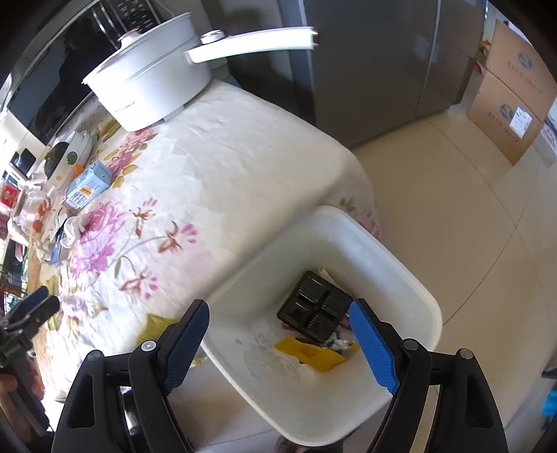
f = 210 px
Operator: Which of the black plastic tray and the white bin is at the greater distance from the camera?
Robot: black plastic tray
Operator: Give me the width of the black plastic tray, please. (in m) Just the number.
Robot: 0.111
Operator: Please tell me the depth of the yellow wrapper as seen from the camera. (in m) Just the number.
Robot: 0.381
